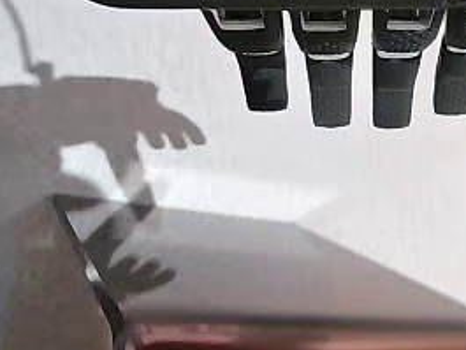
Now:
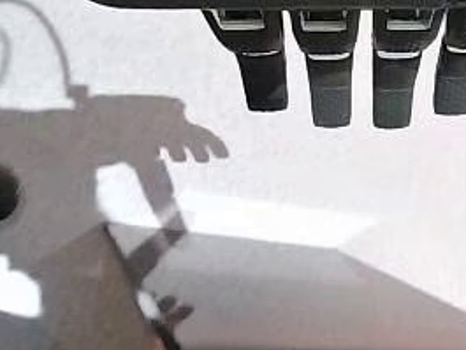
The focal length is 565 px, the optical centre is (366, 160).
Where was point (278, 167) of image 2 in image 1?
[235, 142]
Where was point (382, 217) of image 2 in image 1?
[340, 192]
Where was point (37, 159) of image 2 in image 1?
out of view
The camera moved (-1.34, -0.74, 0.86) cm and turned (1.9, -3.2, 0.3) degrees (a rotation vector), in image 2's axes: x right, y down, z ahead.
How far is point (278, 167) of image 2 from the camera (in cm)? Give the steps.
In image 1: (235, 142)
Lens distortion: small
With the camera's turn undone = (235, 142) rotated by (-1.9, 3.2, -0.3) degrees = (268, 161)
Disparity in x = 268 − 278 = -10 px
Pixels from centre = 268 − 366 = -98 px
Depth = (focal length × move right − pixels from centre × move ahead) / disparity = (565 × (-1.34) − (-98) × 0.86) / (-10) = (-757.1 − (-84.28)) / (-10) = -672.82 / (-10) = 67.3 cm
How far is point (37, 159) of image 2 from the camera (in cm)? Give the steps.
In image 1: out of view, so can't triangulate
Estimated depth ≈ 54.0 cm
